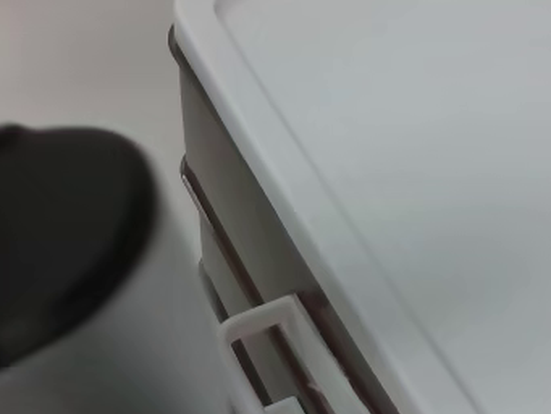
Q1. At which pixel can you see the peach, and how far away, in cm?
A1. Not in view

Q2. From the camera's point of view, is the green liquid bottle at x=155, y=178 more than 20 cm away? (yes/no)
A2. No green liquid bottle in view

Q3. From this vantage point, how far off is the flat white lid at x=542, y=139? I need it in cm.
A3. 32.8 cm

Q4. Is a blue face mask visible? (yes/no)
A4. No

